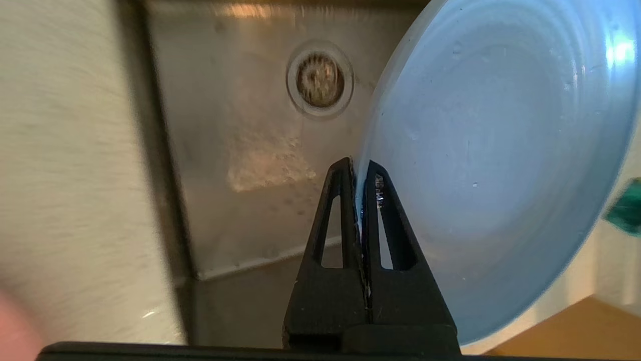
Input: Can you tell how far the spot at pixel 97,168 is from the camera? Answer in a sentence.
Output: I'd estimate 227 millimetres.
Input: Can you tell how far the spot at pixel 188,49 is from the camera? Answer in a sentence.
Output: I'd estimate 428 millimetres.
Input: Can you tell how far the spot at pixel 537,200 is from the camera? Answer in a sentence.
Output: I'd estimate 209 millimetres.
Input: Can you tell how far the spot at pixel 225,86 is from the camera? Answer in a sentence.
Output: I'd estimate 456 millimetres.
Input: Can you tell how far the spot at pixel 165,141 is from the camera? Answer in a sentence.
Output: I'd estimate 435 millimetres.
